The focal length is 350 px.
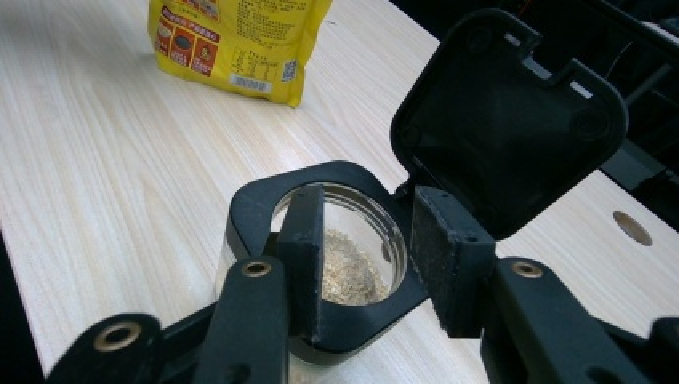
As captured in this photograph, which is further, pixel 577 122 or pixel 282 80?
pixel 282 80

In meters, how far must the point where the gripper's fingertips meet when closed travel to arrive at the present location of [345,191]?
0.049

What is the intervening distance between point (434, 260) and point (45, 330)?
0.563ft

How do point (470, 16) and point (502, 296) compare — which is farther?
point (470, 16)

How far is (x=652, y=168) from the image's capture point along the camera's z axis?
1.408 metres

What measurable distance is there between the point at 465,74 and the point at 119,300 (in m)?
0.189

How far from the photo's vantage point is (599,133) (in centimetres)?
11.0

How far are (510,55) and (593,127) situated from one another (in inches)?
1.48

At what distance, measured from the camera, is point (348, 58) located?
0.427m

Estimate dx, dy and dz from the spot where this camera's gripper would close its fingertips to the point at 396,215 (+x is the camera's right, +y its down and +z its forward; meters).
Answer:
(0.017, 0.004, 0.045)

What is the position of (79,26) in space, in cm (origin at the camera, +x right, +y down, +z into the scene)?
(-21.7, -13.9, 28.9)

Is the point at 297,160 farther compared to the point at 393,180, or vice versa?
the point at 393,180

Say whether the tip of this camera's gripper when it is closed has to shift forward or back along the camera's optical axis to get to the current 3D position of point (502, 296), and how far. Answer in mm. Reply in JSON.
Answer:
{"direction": "back", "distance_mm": 47}

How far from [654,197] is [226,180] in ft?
5.478

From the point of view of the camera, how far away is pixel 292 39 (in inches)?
10.33

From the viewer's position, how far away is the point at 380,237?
0.524 ft

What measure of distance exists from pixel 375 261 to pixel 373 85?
11.59 inches

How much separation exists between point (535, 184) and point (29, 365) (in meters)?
0.216

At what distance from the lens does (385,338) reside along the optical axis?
0.207 meters

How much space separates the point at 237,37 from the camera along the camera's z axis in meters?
0.264

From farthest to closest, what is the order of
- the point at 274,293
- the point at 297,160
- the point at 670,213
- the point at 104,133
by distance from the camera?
the point at 670,213
the point at 297,160
the point at 104,133
the point at 274,293

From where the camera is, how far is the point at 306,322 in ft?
0.247

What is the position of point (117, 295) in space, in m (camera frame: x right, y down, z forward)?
(-0.109, 0.051, 0.170)

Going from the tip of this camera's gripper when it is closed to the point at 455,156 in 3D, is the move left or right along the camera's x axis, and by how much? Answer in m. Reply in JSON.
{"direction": "right", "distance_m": 0.042}

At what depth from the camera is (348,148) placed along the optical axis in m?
0.312

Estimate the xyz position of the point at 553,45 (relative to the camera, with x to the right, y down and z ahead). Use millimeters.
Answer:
(990, -677, 1594)

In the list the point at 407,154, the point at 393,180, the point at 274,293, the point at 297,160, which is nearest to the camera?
the point at 274,293
